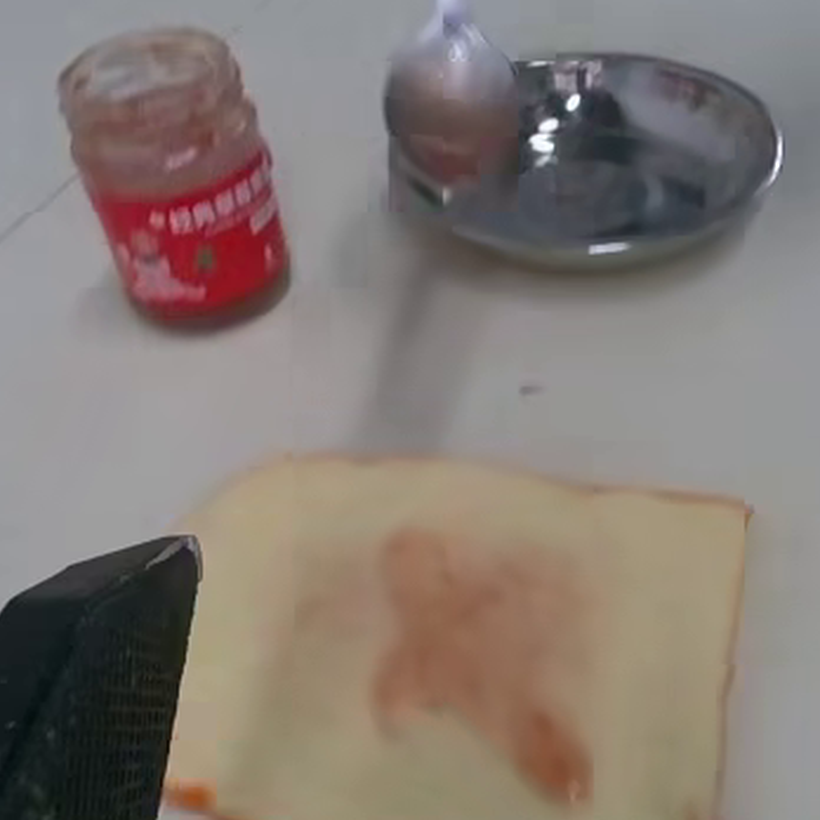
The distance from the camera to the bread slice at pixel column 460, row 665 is 8.6 inches.
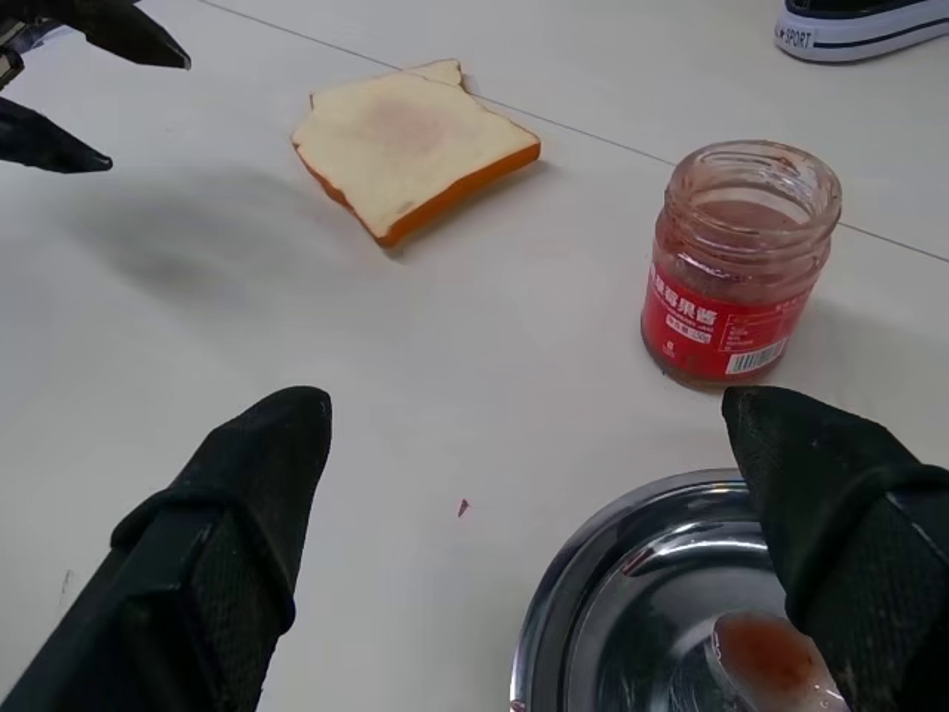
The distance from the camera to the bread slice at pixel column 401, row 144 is 14.3 inches.
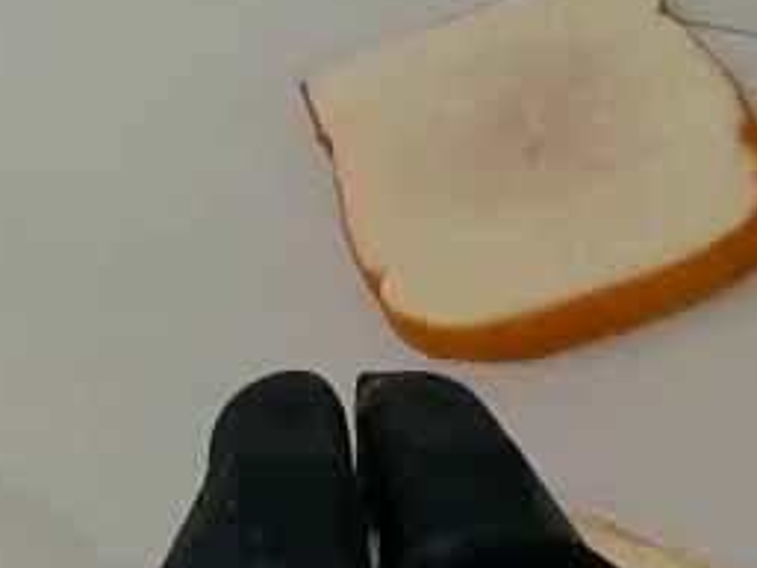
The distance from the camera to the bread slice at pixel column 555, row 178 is 11.7 inches.
